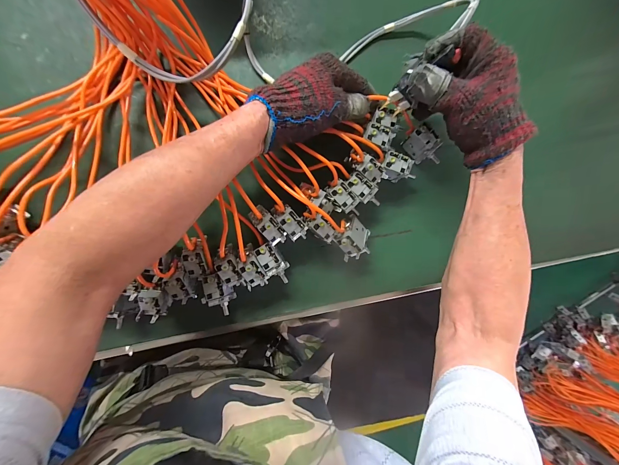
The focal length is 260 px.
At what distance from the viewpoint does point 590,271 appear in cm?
129.1

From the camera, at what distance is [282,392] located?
26.2cm

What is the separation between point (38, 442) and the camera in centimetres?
14.0

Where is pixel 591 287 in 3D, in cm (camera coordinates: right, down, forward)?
(139.1, 26.9, 128.3)

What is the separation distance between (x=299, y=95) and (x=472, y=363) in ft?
1.042

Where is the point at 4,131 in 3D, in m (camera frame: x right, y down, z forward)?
(-0.327, -0.108, 0.279)

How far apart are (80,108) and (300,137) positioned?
26.9 centimetres

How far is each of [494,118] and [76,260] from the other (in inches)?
14.78

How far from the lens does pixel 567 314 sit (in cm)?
86.2

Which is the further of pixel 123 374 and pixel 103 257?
pixel 123 374

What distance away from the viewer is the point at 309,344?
1.417ft

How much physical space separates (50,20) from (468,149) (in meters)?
0.538

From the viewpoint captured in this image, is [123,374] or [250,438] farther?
[123,374]

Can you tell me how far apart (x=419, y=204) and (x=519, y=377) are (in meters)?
0.898

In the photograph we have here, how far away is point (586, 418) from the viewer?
0.703 m

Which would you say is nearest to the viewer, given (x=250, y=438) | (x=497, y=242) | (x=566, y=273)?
(x=250, y=438)

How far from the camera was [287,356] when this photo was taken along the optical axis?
16.51 inches

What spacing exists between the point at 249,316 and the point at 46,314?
0.230m

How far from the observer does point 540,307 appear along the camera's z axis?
1.463m

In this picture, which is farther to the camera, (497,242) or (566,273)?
(566,273)

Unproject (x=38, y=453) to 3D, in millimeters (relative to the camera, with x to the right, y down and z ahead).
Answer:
(-146, 118, 140)

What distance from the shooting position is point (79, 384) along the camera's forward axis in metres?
0.168

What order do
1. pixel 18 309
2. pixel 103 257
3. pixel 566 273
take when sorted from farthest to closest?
pixel 566 273 > pixel 103 257 > pixel 18 309
